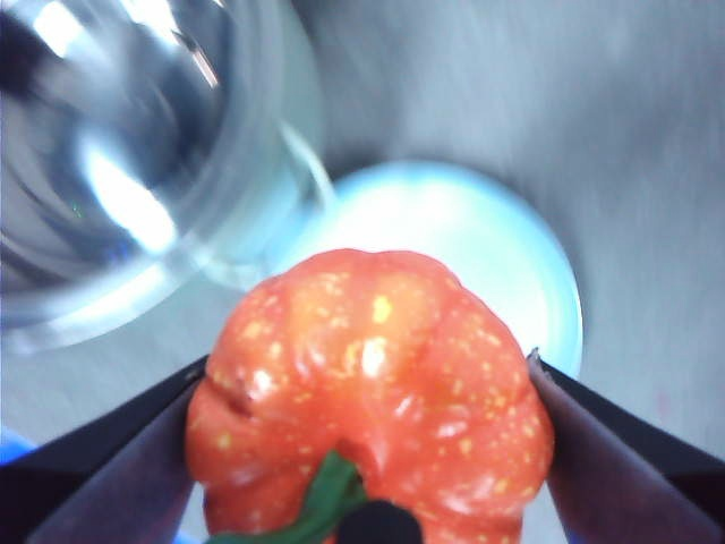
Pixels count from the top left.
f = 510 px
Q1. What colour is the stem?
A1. Green

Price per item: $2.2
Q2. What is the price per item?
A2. The price per item is $2.2.

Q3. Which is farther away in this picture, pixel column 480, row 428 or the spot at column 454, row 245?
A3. For pixel column 480, row 428 versus the spot at column 454, row 245, the deeper object is the spot at column 454, row 245.

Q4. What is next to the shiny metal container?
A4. A pale, round, bluish-white item is next to the metal container.

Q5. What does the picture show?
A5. A gripper holds a shiny, speckled red-orange pumpkin-like object above a grey surface with a pale round item and a shiny metal container.

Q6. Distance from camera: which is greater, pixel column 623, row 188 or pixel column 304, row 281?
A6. Comparing how far pixel column 623, row 188 and pixel column 304, row 281 are from the camera, the farther is pixel column 623, row 188.

